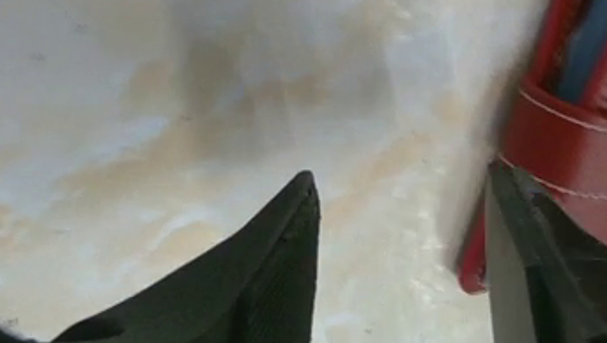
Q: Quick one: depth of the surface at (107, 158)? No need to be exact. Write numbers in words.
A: one hundred fifty-three millimetres
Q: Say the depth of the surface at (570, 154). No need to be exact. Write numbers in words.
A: one hundred sixty-four millimetres
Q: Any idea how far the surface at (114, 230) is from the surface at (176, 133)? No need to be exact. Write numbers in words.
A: twenty-five millimetres
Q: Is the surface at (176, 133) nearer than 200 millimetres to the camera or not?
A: yep
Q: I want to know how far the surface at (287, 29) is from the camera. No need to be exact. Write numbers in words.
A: one hundred forty-nine millimetres
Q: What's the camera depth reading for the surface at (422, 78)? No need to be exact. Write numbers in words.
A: one hundred sixty-five millimetres
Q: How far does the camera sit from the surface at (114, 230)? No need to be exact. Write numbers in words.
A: one hundred sixty-three millimetres
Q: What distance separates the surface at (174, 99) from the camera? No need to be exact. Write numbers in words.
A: one hundred fifty millimetres
